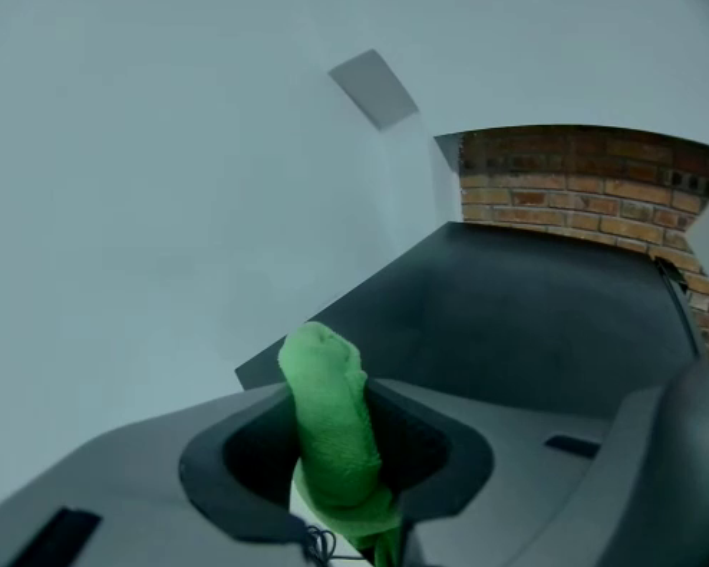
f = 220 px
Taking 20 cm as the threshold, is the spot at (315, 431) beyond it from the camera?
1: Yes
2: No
2
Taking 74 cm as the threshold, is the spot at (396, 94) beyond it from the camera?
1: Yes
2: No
2
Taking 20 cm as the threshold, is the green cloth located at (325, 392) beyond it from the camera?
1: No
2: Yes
1
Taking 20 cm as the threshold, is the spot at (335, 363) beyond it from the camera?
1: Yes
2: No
2
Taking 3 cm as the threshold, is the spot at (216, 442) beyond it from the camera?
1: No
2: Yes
2
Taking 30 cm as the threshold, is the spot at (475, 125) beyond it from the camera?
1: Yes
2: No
1
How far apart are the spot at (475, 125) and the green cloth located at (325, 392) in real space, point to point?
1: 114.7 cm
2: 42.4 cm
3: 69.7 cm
3
